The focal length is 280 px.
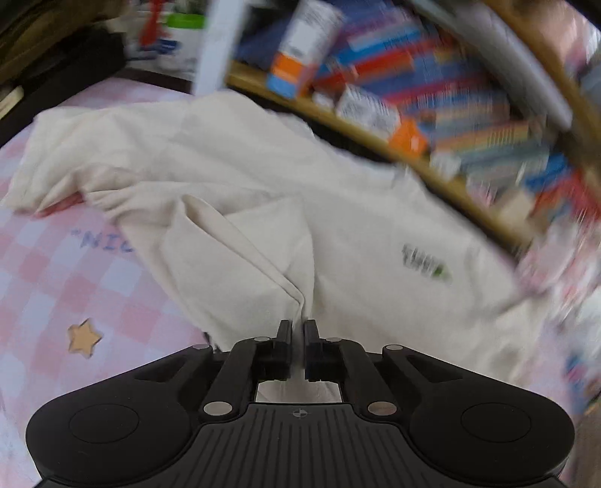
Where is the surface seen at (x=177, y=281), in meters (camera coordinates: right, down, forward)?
(-0.077, 0.014, 0.163)

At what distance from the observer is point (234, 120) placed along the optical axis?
28.9 cm

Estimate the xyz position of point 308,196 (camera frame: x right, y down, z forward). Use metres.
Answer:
(0.007, -0.056, 0.253)

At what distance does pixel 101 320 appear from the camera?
13.7 centimetres

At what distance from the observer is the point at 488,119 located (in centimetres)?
34.9

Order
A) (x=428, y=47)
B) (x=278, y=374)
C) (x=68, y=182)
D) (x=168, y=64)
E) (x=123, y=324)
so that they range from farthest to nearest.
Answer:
(x=168, y=64)
(x=428, y=47)
(x=68, y=182)
(x=123, y=324)
(x=278, y=374)

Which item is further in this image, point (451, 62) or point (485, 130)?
point (485, 130)

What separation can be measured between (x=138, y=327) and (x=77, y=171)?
146 millimetres

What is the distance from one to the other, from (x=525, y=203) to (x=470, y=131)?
0.568 ft

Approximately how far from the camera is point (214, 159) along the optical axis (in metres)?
0.249

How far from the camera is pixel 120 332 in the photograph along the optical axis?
0.139 metres

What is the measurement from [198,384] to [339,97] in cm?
40.5

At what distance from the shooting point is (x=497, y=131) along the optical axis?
35.6 centimetres

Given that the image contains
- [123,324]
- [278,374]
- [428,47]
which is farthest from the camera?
[428,47]

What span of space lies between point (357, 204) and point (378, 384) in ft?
0.730

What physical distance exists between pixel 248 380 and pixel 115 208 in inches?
6.76

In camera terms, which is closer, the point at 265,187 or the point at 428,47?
the point at 265,187

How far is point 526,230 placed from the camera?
415 millimetres

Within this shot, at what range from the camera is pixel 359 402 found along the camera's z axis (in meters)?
0.063

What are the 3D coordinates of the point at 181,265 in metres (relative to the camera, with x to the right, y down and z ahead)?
(-0.075, 0.004, 0.165)

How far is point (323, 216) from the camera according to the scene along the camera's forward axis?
244mm

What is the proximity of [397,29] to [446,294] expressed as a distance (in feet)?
1.198

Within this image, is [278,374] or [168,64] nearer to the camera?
[278,374]
